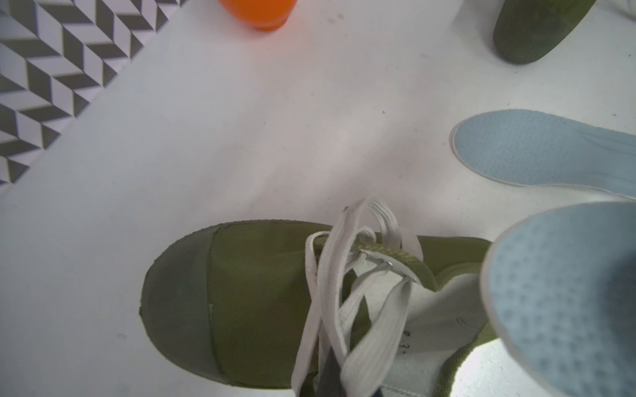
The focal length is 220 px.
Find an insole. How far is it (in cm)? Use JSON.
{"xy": [520, 146], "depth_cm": 21.5}
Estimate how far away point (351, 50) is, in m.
0.266
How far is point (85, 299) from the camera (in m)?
0.217
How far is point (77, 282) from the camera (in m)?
0.221
